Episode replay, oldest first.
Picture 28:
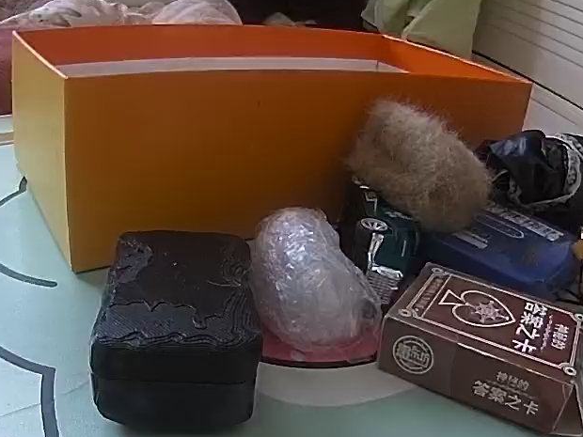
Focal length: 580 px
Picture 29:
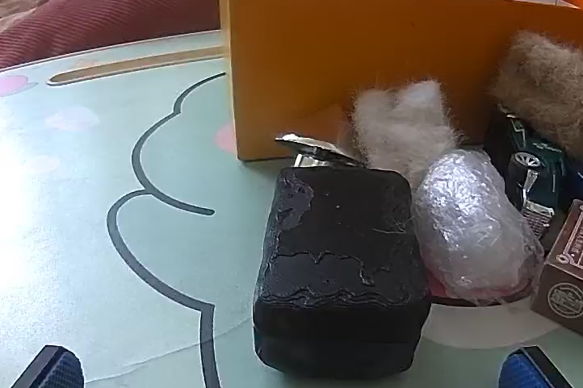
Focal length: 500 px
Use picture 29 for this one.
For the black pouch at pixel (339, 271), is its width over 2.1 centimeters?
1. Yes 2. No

1

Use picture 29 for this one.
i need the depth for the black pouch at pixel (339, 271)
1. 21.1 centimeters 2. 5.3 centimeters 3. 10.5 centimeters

3

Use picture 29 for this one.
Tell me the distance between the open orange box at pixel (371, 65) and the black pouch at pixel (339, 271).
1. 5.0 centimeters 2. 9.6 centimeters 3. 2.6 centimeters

2

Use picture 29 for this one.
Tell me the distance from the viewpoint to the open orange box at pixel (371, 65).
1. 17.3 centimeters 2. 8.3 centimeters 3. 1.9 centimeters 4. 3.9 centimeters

1

